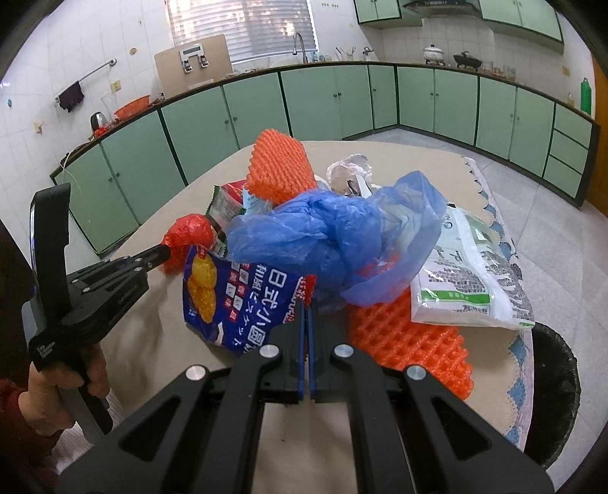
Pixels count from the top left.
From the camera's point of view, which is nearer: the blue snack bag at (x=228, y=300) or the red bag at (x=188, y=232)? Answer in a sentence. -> The blue snack bag is in front.
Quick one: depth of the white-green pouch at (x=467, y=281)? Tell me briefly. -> 5.0 inches or so.
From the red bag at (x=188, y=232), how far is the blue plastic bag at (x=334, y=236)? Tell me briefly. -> 6.4 inches
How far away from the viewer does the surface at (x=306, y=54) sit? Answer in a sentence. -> I'd estimate 67.0 inches.
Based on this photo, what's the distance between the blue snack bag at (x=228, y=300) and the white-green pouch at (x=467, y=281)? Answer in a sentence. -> The distance is about 6.3 inches.
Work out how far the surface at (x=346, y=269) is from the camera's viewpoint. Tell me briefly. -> Looks like 5.1 inches.
